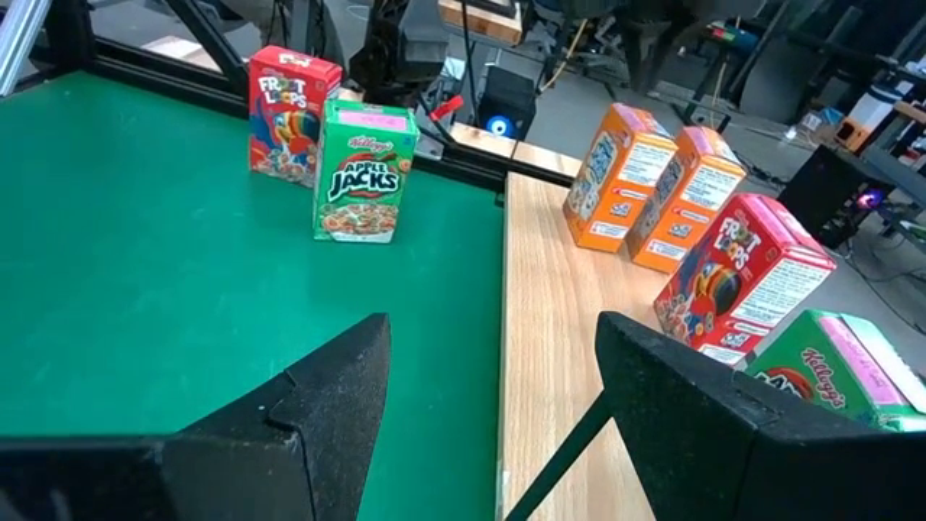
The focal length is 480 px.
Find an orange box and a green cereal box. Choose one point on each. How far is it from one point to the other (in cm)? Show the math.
Orange box: pixel (631, 152), depth ≈ 39.4 cm
Green cereal box: pixel (371, 130), depth ≈ 37.3 cm
Difference in the image plane ≈ 21.4 cm
Depth difference = 39.4 − 37.3 = 2.1 cm
Distance = √(difference in the image plane² + depth difference²) = √(21.4² + 2.1²) = 21.5 cm
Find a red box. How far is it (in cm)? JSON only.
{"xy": [294, 78], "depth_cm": 42.7}
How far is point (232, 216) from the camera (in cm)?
43.1
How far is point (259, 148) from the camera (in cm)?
47.3
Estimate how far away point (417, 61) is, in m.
0.503
